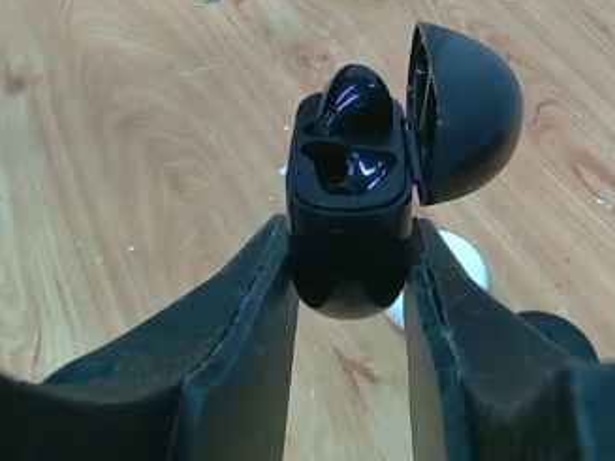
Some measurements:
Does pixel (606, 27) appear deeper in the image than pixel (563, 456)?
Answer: yes
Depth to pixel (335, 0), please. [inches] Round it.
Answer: 18
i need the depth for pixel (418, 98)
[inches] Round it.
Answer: 5
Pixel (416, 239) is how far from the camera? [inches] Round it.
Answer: 5
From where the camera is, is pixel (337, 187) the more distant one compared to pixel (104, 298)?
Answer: no
